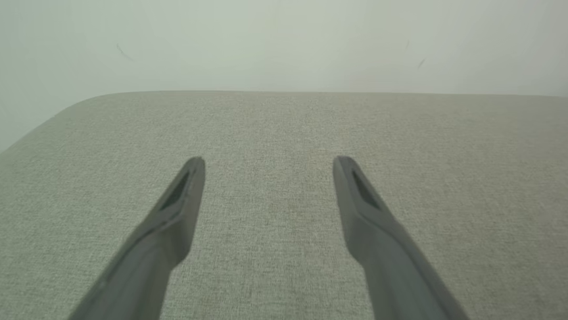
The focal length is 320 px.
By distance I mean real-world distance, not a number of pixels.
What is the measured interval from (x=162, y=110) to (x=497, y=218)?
0.393 metres

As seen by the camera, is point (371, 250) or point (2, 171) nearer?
point (371, 250)

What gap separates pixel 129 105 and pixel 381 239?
46.8 cm

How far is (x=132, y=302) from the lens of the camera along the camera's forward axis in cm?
6.1

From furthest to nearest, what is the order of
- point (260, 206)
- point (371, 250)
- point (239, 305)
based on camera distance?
1. point (260, 206)
2. point (239, 305)
3. point (371, 250)

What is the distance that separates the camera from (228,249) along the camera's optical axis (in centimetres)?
23.0

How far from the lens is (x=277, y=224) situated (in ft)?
0.811

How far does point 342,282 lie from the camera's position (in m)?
0.211

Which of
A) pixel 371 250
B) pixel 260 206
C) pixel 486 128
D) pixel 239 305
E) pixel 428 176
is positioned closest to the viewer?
pixel 371 250

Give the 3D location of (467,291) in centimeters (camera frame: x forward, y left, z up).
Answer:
(20.8, -11.7, -8.4)

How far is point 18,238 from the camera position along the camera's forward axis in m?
0.239

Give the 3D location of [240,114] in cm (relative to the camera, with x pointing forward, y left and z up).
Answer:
(40.7, 5.5, 5.9)

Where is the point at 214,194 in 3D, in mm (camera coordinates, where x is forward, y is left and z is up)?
(275, 60, -30)

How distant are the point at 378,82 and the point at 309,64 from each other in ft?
0.491

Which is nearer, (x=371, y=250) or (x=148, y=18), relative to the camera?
(x=371, y=250)

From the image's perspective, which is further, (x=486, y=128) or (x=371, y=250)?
(x=486, y=128)

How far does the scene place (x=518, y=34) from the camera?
62.1cm

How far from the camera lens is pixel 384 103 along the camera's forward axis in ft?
1.466

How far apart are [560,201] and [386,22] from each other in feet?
1.486

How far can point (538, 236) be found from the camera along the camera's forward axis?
242 millimetres

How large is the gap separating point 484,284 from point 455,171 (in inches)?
4.64

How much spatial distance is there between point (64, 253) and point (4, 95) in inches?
27.70

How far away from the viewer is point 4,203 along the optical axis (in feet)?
0.896
